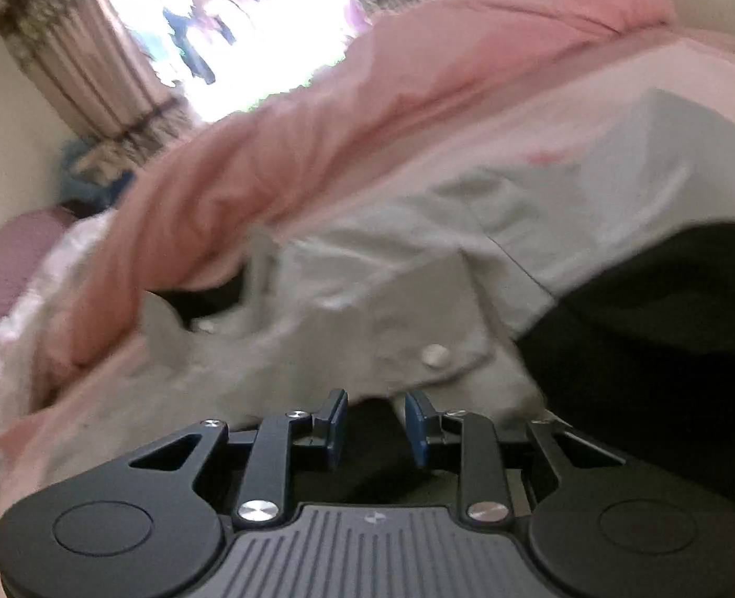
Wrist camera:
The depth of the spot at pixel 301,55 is 2.3 meters.
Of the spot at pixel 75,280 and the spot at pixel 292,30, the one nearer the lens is the spot at pixel 75,280.
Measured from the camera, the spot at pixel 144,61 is 1.6 meters away.
